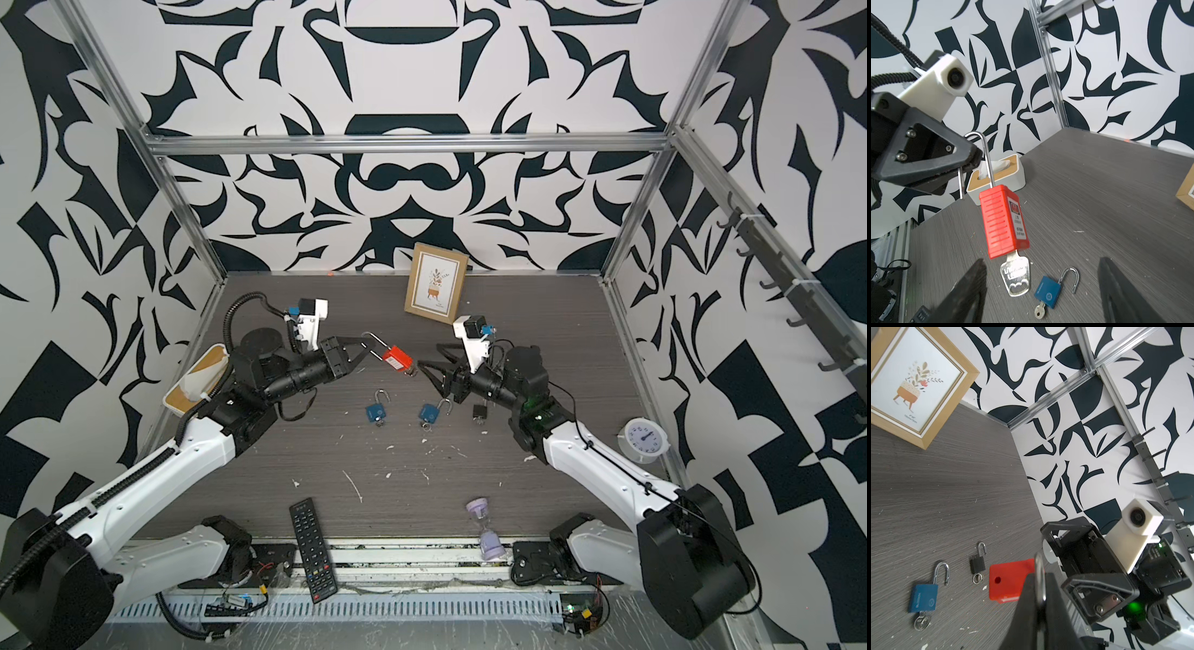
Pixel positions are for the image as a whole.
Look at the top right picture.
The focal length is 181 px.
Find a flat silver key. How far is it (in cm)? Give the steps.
Location: (1016, 275)
Edge pixels: (1002, 279), (1029, 269)
Size in the image = sqrt((1029 - 1002)**2 + (279 - 269)**2) = 29 px
Actual size ~ 1.9 cm
Depth = focal length * actual size / size in the image = 181 * 1.9 / 29 = 11.9 cm
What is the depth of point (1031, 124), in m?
0.82
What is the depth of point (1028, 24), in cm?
70.2
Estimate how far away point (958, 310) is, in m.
0.06
